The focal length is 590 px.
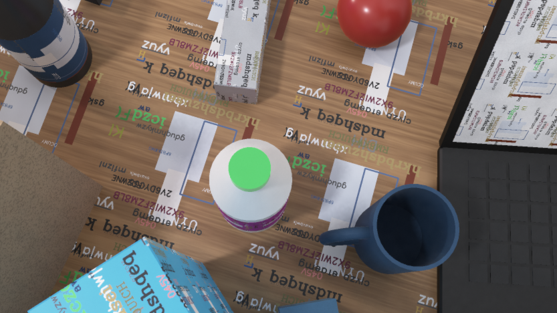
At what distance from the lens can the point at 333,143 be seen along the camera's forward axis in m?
0.568

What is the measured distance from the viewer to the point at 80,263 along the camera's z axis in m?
0.537

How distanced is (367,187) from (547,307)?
7.48 inches

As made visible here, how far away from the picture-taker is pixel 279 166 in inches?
17.62

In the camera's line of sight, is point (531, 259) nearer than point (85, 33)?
Yes

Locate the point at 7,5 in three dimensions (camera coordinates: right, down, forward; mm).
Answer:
(-198, -110, 431)

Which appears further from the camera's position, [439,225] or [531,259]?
[531,259]

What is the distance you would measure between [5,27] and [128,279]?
27.2 cm

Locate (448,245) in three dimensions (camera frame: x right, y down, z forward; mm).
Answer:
(131, 69, 459)

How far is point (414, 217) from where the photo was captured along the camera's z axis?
549 millimetres

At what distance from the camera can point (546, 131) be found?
53.4 centimetres

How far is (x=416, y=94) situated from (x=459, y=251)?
156 mm

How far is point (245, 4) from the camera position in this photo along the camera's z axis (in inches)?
21.58

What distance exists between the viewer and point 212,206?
55.1cm

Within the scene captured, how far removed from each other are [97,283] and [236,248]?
0.929 ft

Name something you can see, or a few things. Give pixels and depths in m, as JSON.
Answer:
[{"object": "mug", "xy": [402, 231], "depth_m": 0.547}, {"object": "bottle", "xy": [251, 184], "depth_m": 0.413}]

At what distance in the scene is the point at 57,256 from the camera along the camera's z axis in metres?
0.509

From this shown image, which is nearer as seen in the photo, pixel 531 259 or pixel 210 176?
pixel 210 176
